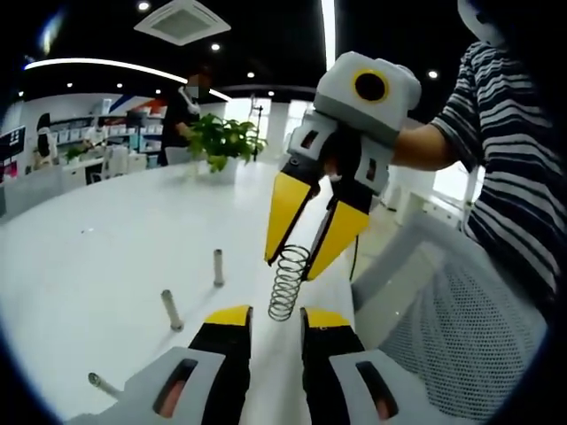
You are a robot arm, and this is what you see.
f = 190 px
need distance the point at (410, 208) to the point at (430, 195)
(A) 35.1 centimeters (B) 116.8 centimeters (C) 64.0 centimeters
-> C
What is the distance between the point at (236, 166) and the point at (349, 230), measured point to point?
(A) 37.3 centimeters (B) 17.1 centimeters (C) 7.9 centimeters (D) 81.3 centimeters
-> D
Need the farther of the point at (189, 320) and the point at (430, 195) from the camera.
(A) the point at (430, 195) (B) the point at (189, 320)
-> A
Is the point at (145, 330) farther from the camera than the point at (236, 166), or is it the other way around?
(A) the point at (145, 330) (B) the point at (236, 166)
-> B
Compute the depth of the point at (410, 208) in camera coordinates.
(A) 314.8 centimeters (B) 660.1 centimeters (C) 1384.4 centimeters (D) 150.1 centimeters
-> A
